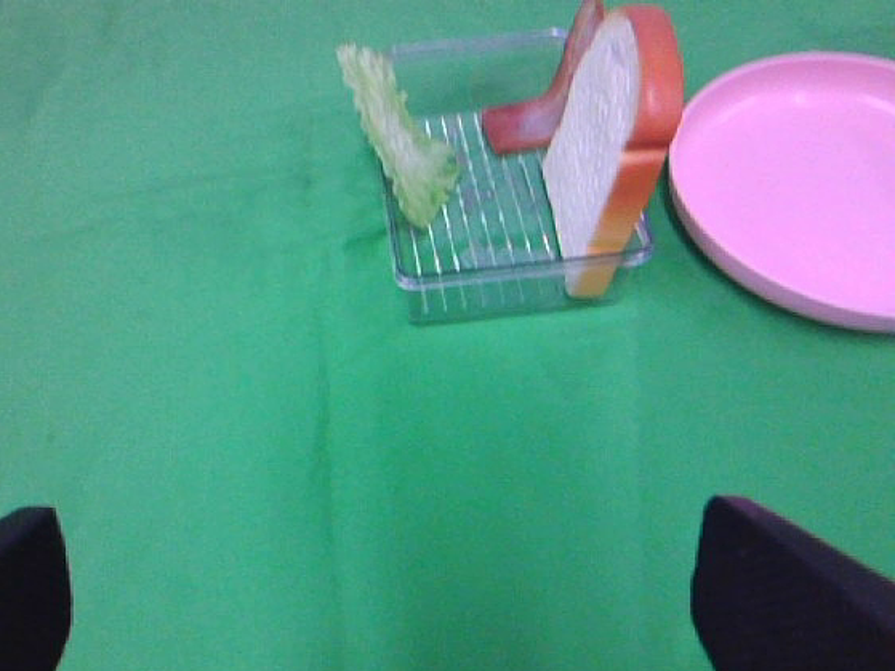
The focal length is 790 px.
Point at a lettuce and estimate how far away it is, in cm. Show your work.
Pixel: (420, 164)
Edges: (366, 48), (439, 206)
Apparent span = √((439 - 366)² + (206 - 48)²) = 174 px
Real span ≈ 10.2 cm
Distance = focal length · real span / apparent span = 790 · 10.2 / 174 = 46.3 cm
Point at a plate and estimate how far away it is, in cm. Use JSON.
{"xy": [783, 148], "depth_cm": 49.5}
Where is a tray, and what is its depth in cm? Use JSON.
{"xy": [444, 79], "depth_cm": 52.1}
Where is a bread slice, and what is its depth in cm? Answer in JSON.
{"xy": [626, 96], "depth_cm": 36.2}
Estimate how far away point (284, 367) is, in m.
0.431
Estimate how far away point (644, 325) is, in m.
0.435
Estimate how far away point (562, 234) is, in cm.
45.2
